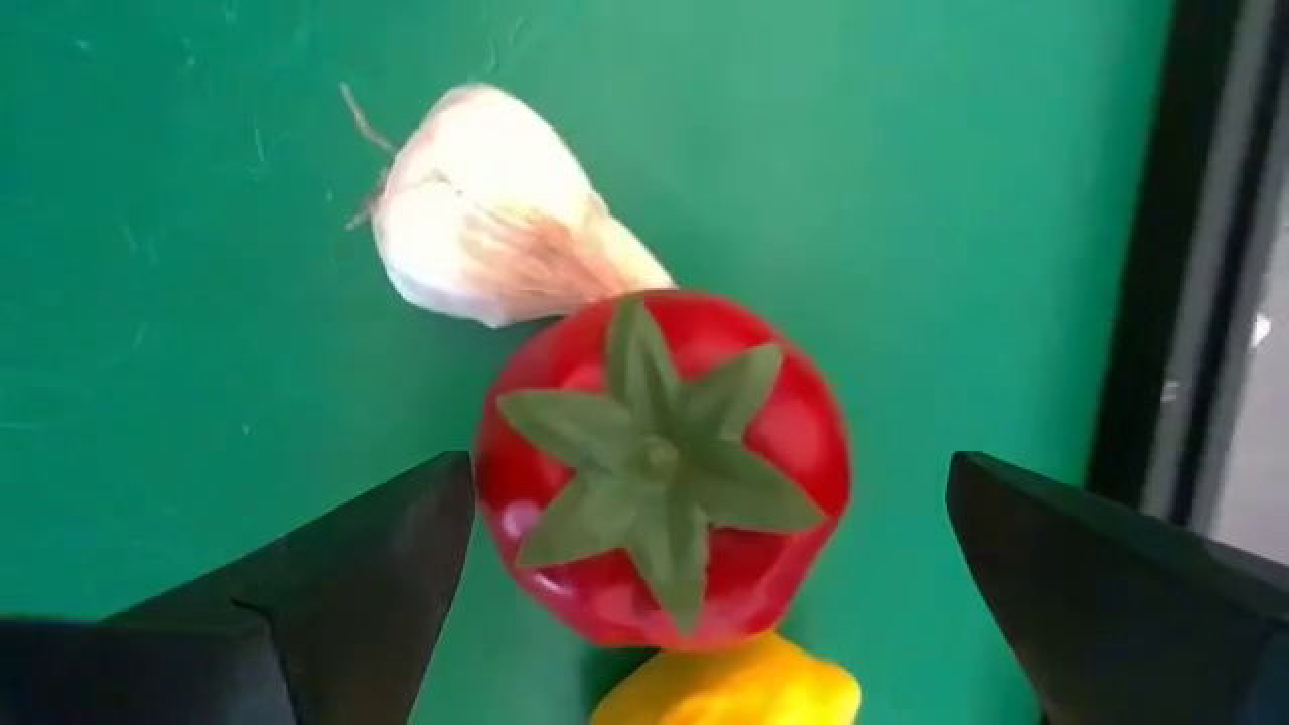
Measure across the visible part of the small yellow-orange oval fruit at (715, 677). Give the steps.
True size: about 5.2 cm
Edge pixels: (625, 677), (854, 677)
Size in the image = 854 - 625 = 229 px
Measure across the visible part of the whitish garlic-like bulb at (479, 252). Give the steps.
True size: about 4.2 cm
Edge pixels: (413, 305), (582, 172)
Size in the image = sqrt((582 - 413)^2 + (305 - 172)^2) = 215 px
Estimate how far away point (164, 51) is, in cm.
14.4
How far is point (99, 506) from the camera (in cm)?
15.5
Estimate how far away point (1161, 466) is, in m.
0.16
